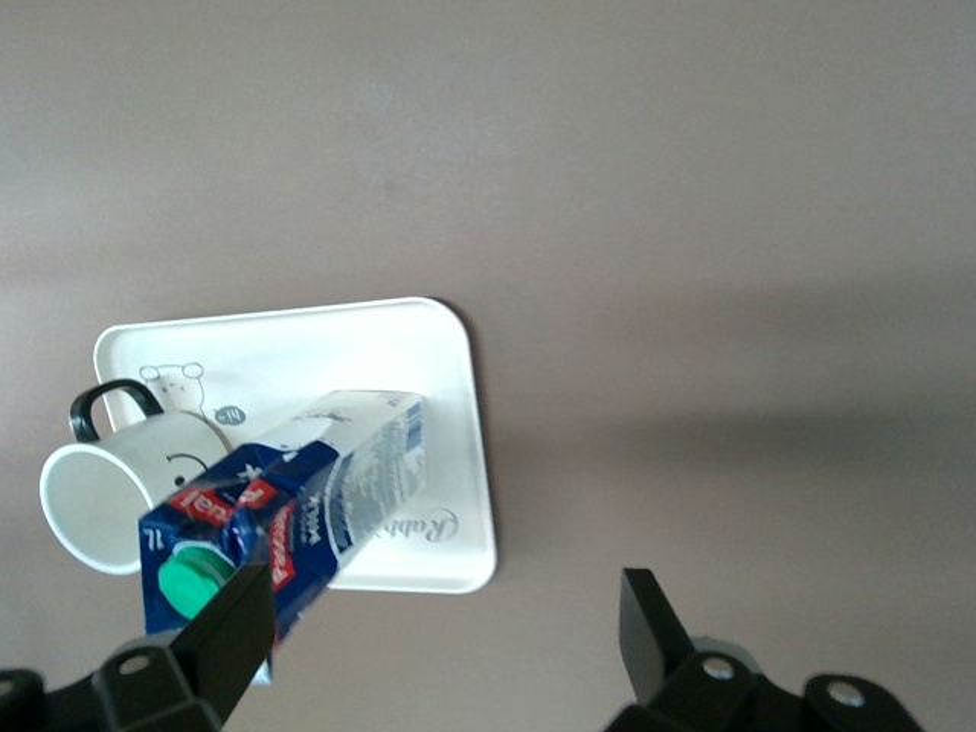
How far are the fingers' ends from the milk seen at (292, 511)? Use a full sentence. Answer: From the end effector fingertips to the milk seen at (292, 511) it is 5.4 in.
